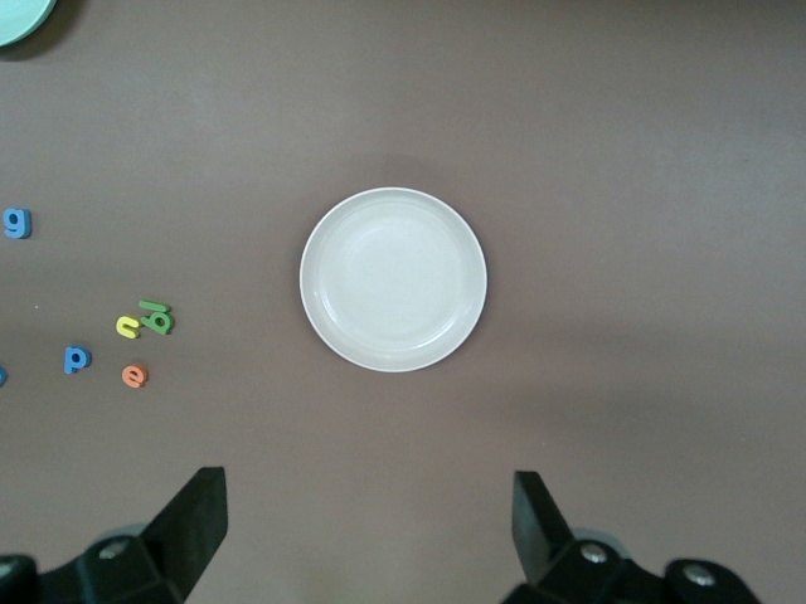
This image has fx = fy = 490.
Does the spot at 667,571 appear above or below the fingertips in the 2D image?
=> Below.
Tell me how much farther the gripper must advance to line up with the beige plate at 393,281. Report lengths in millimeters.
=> 381 mm forward.
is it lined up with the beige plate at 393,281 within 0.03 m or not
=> no
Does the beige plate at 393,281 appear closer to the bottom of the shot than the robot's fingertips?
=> No.
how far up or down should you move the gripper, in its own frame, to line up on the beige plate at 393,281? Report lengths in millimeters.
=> 41 mm up.
